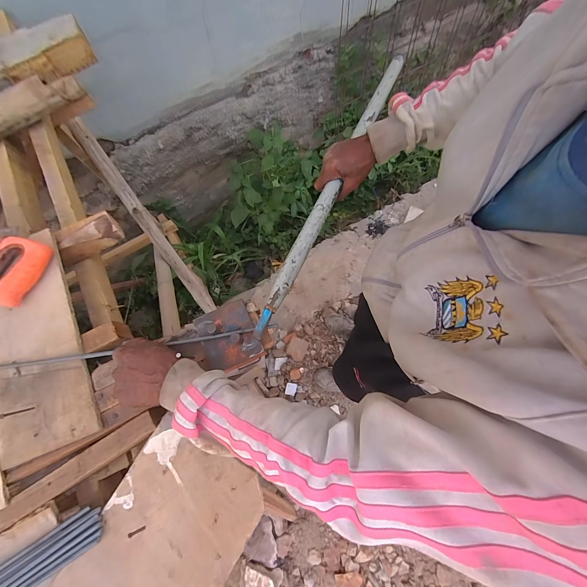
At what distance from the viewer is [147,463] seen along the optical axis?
1.315 ft

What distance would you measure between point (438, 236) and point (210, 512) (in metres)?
0.47

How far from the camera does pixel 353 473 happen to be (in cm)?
22.3

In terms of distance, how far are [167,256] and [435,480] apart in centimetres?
113.1

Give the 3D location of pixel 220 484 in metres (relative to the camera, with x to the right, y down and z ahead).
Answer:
(-0.108, 0.283, 0.391)

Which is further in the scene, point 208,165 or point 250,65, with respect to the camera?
point 208,165

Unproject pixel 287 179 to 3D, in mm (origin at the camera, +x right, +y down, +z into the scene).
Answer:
(-38, -720, 1662)

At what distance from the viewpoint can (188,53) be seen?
1.10m

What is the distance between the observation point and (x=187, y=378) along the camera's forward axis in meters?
0.35

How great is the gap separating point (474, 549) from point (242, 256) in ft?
6.34

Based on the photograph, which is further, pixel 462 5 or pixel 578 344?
pixel 462 5

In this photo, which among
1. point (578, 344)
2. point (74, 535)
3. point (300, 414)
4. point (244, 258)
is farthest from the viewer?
point (244, 258)

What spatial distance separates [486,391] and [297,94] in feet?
5.72

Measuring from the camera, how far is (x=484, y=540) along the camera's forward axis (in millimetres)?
170

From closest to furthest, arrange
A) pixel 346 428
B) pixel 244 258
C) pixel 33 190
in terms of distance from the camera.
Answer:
pixel 346 428 → pixel 33 190 → pixel 244 258

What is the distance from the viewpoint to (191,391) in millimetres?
319

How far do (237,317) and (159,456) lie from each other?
0.784 feet

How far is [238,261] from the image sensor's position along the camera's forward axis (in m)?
1.71

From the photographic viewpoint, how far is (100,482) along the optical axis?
0.44 meters

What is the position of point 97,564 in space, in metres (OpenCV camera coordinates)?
(-0.276, 0.380, 0.371)

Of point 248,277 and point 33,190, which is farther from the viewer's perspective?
point 248,277

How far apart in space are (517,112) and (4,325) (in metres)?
0.70

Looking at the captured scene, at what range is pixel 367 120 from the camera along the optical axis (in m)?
0.57
